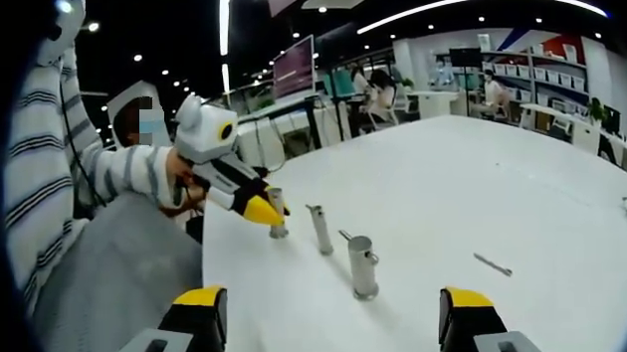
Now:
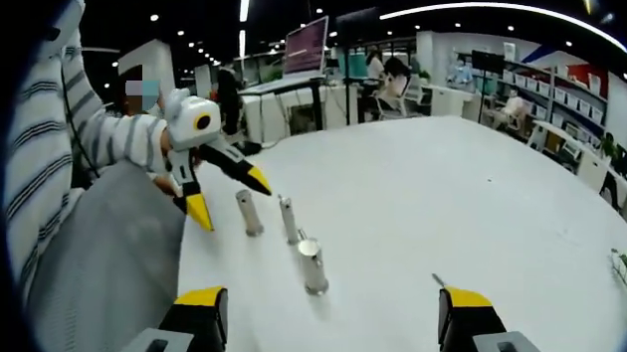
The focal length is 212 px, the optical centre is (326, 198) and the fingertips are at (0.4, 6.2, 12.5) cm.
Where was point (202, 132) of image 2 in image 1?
[223, 143]
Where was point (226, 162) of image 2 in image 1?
[241, 179]
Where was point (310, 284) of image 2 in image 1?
[359, 289]
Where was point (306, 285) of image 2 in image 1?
[354, 291]
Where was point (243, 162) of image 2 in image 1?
[257, 179]
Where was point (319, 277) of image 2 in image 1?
[370, 280]
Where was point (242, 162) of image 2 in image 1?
[256, 179]
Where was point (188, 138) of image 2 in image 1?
[211, 148]
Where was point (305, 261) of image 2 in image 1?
[355, 262]
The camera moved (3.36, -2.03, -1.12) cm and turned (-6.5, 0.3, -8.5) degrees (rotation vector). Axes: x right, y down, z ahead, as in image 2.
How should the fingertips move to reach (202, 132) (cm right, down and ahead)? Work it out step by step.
Match in image 1: (223, 143)
Lens distortion: too large to triangulate
Depth ≈ 24.1 cm
Right of the camera ≈ -16.8 cm
Down from the camera ≈ -8.9 cm
From the fingertips = (right, down, depth) - fingertips = (-16.8, -8.9, 24.1) - (0.4, 6.2, 12.5) = (-17.2, -15.1, 11.6) cm
Between the fingers? no
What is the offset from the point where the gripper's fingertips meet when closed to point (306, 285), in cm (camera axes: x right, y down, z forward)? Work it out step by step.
Match in image 1: (354, 291)
Lens distortion: too large to triangulate
Depth ≈ 20.9 cm
Right of the camera ≈ -2.2 cm
Down from the camera ≈ 9.2 cm
From the fingertips = (right, down, depth) - fingertips = (-2.2, 9.2, 20.9) - (0.4, 6.2, 12.5) = (-2.6, 3.0, 8.4) cm
Between the fingers? no
